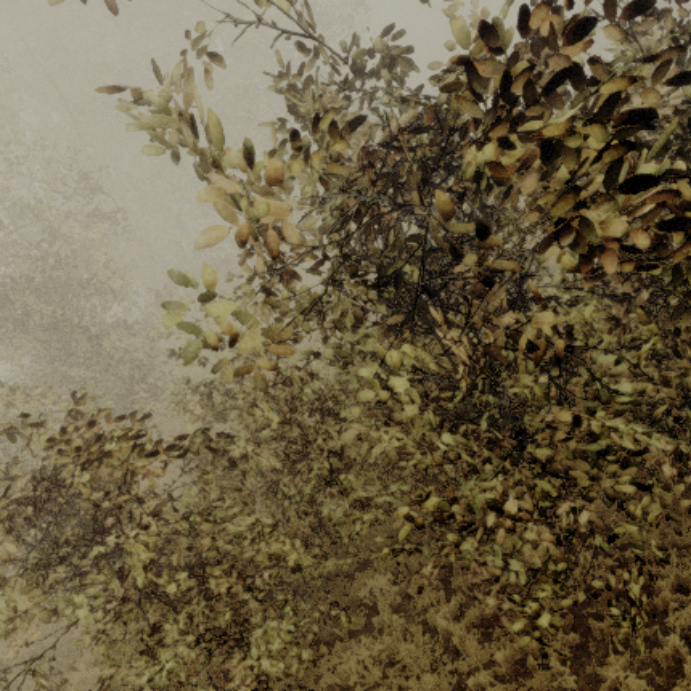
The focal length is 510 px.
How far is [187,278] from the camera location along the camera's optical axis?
257cm

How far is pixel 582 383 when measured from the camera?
3601 millimetres

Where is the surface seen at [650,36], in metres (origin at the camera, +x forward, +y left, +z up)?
(5.13, -3.00, 2.97)

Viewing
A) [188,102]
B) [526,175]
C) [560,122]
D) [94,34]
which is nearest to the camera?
[560,122]

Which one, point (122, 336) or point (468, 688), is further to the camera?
point (122, 336)

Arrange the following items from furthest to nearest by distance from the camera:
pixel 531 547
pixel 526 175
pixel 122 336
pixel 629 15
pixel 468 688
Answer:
pixel 122 336
pixel 468 688
pixel 531 547
pixel 526 175
pixel 629 15

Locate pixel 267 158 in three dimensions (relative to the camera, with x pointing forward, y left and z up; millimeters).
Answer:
(3764, 504, 1243)

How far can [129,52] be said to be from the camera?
69.2 ft

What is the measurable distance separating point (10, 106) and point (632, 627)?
62.0 feet

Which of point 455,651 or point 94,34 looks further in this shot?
point 94,34

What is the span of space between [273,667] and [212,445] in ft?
7.76

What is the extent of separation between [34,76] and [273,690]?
2037cm

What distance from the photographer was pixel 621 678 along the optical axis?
498 centimetres

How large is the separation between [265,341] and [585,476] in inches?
105

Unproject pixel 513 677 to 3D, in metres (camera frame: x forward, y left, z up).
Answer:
(5.77, -2.09, -4.14)

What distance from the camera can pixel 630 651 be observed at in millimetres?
5424

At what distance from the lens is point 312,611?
25.1 feet

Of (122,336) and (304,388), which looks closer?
(304,388)

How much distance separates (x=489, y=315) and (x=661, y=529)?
5192mm

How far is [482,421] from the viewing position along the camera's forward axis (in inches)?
170

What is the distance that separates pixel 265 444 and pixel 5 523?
274cm

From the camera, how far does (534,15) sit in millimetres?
2303

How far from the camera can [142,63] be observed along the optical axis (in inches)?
828
